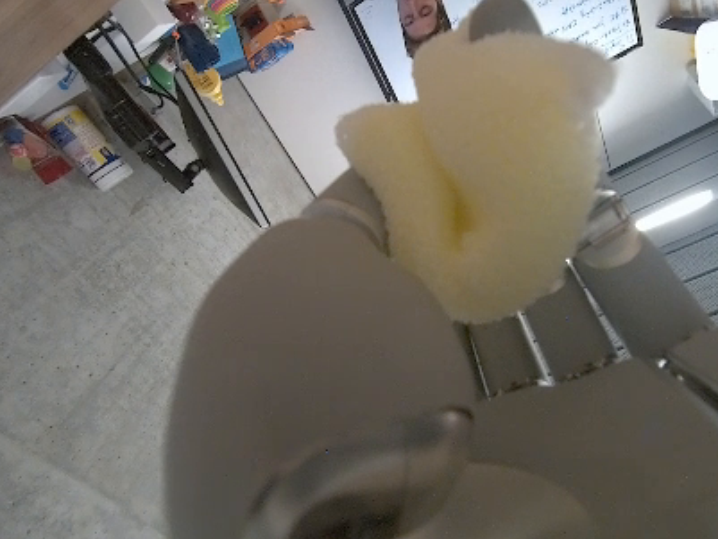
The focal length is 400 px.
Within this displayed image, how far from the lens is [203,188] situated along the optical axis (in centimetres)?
181.0

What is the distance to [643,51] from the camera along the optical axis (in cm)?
200.2

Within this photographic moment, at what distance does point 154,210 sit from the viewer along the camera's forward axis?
60.29 inches

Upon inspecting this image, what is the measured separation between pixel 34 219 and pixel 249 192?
1.886ft

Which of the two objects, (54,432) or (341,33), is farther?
(341,33)

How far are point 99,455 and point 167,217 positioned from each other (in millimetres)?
780

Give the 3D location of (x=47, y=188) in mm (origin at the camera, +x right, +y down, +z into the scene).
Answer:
(-840, -201, 1247)

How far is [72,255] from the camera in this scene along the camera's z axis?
4.004 feet

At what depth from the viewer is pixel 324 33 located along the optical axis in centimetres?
227.7

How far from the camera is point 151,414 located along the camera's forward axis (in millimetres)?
1200

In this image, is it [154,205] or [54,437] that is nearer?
[54,437]

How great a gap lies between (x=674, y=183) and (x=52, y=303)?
2.627 m

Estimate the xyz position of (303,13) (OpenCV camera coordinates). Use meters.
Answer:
(-0.274, -1.261, 2.248)

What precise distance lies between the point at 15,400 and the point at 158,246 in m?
0.604

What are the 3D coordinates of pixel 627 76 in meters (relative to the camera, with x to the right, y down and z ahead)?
(1.521, -1.006, 2.071)

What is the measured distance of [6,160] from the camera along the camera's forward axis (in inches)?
46.80

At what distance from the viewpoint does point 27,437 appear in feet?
3.148

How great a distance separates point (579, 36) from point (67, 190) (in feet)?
6.958

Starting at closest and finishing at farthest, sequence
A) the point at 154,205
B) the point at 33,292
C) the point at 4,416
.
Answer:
the point at 4,416 < the point at 33,292 < the point at 154,205

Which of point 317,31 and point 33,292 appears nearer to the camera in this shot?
point 33,292

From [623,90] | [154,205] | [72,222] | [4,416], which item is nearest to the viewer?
[4,416]

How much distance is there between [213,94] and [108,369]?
85.7 centimetres

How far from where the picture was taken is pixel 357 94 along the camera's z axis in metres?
2.393
